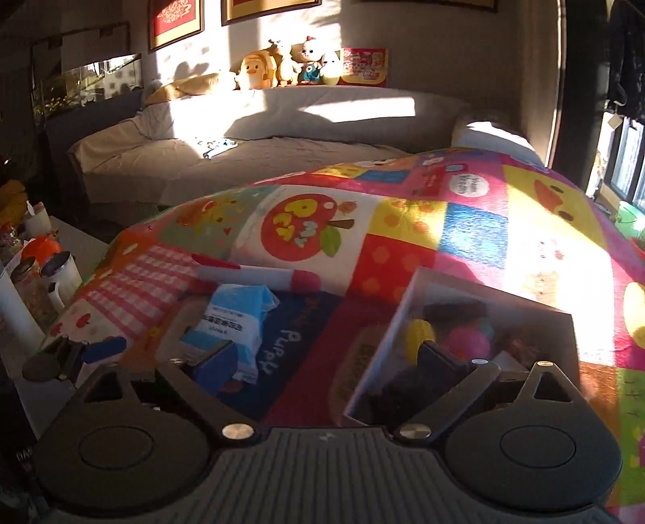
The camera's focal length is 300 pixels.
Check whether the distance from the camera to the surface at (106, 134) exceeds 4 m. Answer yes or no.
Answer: no
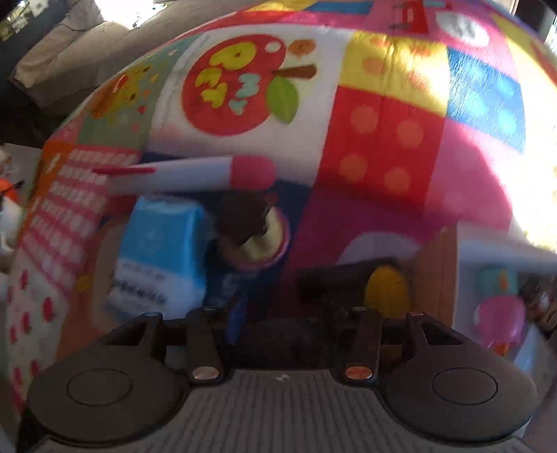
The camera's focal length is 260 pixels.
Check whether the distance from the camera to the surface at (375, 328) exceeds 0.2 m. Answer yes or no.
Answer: no
